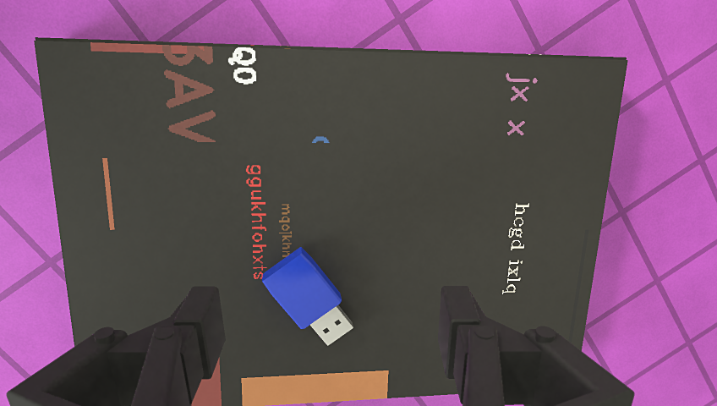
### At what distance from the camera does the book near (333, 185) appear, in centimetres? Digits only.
17.8

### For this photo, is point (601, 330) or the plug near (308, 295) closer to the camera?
plug near (308, 295)

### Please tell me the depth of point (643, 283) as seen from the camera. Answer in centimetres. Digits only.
23.1

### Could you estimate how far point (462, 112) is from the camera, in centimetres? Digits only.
17.8

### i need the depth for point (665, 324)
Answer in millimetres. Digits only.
238

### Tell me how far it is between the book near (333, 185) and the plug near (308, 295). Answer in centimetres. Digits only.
4.0

